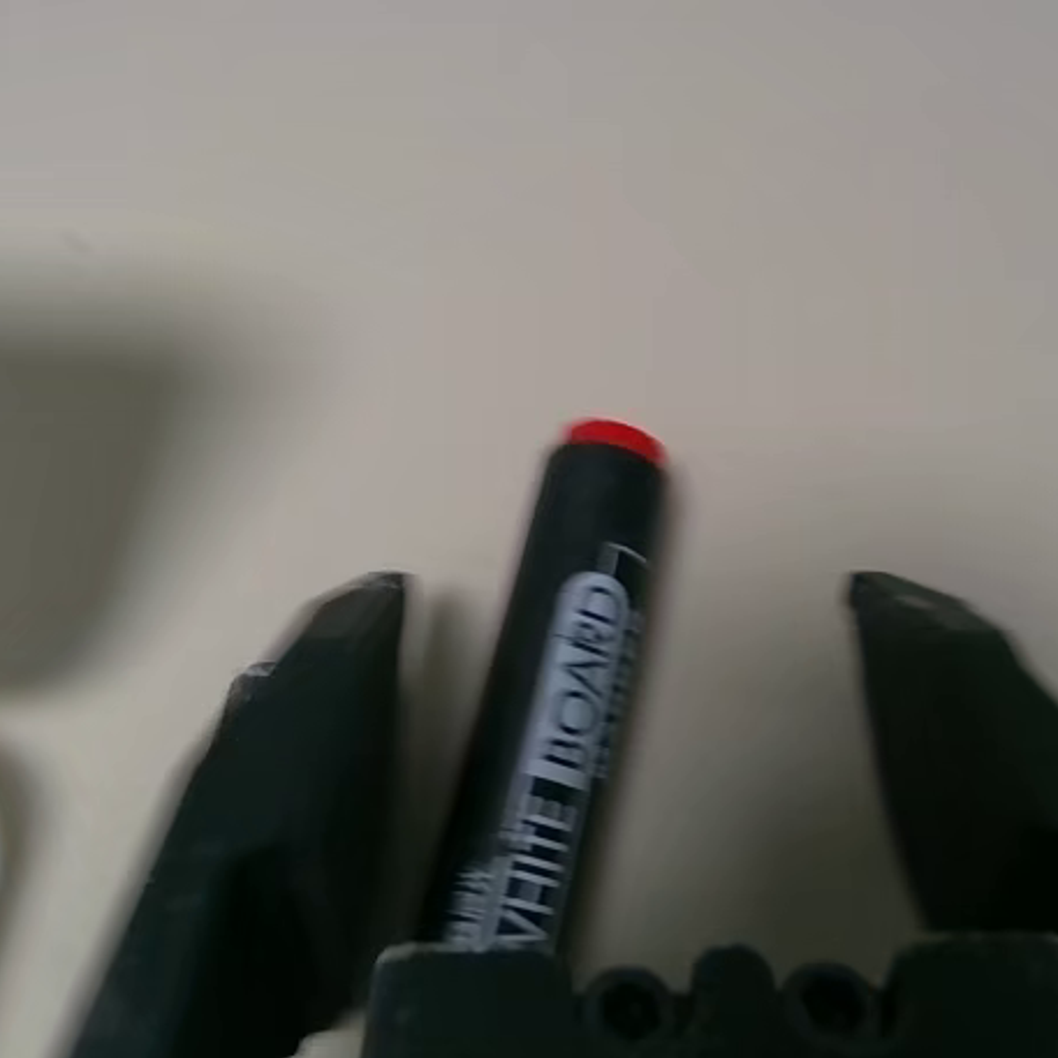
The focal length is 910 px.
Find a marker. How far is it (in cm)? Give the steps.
Pixel: (554, 707)
Edge pixels: (488, 671), (627, 710)
Apparent size = sqrt((627 - 488)**2 + (710 - 671)**2) = 144 px
True size ~ 1.8 cm
Depth = focal length * true size / apparent size = 910 * 1.8 / 144 = 11.4 cm
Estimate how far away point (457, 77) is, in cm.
18.4
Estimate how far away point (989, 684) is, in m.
0.087
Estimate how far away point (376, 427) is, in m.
0.146
